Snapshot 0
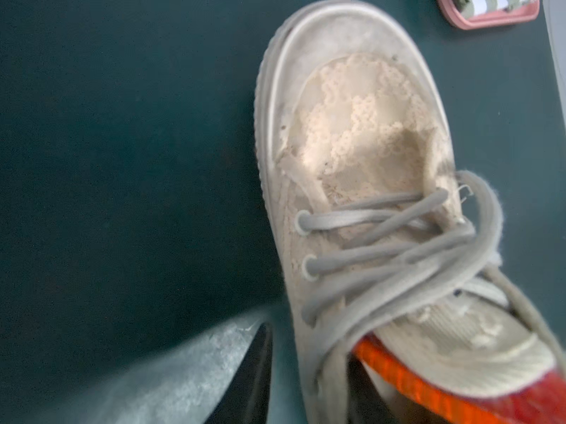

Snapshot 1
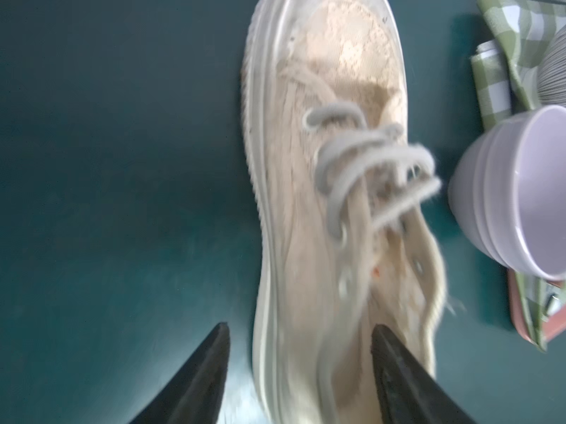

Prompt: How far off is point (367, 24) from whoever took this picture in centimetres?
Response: approx. 12.3 centimeters

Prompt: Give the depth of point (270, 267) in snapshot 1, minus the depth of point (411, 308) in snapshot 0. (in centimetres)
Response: 6.4 centimeters

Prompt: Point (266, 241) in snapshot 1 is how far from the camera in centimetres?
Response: approx. 14.3 centimeters

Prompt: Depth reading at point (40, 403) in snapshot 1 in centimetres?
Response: approx. 11.8 centimeters

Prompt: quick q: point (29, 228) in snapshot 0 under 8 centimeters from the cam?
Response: no

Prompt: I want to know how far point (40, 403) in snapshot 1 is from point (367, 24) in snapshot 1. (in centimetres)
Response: approx. 23.4 centimeters

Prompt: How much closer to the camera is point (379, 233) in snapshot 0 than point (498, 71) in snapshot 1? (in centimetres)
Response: 8.7 centimeters

